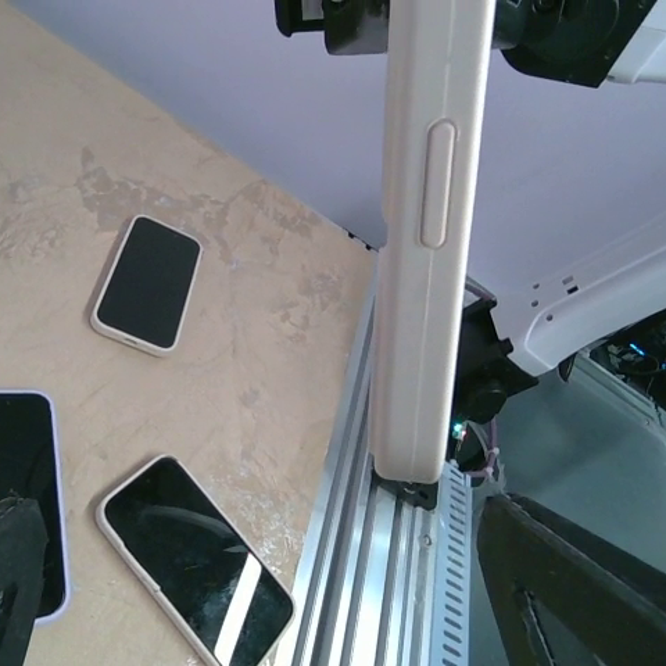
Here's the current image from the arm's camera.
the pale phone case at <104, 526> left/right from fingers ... left: 10.1 cm
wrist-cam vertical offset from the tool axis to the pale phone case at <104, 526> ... down: 19.6 cm
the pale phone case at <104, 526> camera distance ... 35.7 cm
